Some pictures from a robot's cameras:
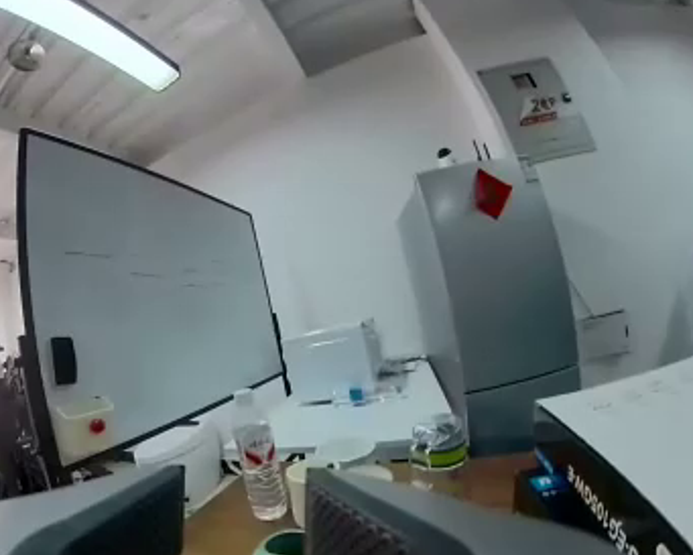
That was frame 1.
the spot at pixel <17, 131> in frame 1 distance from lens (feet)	4.3
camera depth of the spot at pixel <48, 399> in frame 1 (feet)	1.3
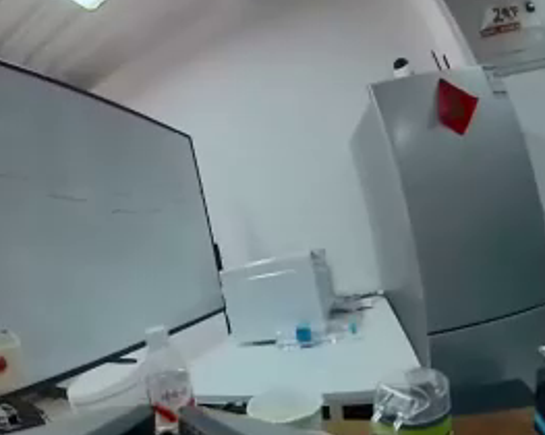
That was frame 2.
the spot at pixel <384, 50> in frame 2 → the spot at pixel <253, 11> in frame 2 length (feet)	2.9
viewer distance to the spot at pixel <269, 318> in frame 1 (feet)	5.1
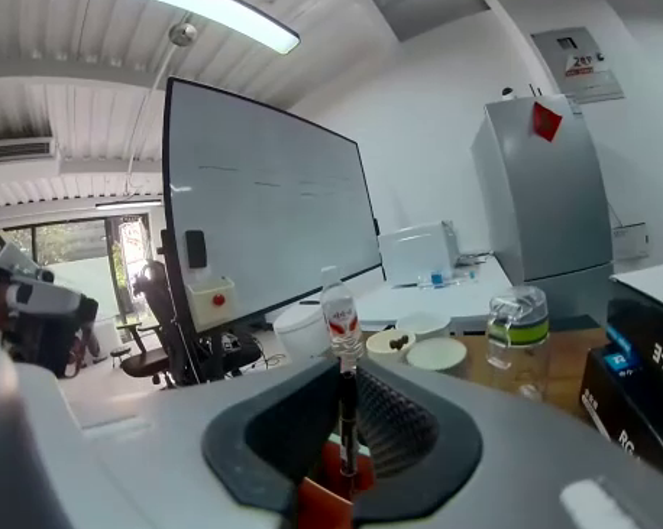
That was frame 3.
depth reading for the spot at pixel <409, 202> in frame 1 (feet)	4.7
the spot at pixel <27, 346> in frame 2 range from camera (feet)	1.7
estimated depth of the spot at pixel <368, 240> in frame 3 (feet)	4.5
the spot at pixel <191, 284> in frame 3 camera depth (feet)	2.0
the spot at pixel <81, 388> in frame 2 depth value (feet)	4.8
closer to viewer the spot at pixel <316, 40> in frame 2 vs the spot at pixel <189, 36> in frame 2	spot at pixel <316, 40> in frame 2
